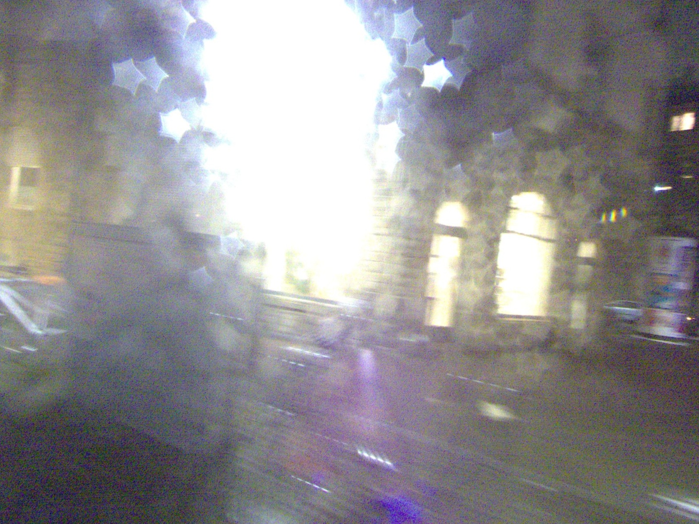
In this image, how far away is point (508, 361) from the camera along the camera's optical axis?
25.8ft

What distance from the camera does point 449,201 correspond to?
779 cm

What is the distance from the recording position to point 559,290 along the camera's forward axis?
34.7ft

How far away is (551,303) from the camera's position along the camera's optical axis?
34.8 feet

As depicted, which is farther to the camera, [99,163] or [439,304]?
[99,163]

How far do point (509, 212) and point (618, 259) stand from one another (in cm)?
559

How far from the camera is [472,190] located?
26.9ft

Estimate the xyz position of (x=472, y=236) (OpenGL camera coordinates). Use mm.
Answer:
(2379, 475, -8463)

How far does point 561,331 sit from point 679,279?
8741 millimetres

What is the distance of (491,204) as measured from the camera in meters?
8.56

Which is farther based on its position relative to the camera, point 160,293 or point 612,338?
point 612,338

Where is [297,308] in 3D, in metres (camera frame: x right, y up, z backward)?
(-0.92, -0.79, -7.61)

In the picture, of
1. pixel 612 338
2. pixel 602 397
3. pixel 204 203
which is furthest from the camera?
pixel 612 338

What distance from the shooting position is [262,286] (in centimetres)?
339

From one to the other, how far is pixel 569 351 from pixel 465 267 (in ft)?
12.2

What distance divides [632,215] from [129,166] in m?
12.6

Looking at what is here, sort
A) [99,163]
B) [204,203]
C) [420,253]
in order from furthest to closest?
1. [99,163]
2. [204,203]
3. [420,253]

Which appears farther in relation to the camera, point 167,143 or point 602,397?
point 167,143

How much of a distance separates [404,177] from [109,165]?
21.1 ft

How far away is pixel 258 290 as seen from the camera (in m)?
3.34

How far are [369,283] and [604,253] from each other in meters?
7.94

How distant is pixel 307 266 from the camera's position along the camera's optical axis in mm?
8881

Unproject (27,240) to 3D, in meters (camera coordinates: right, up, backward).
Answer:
(-7.72, 0.49, -10.08)
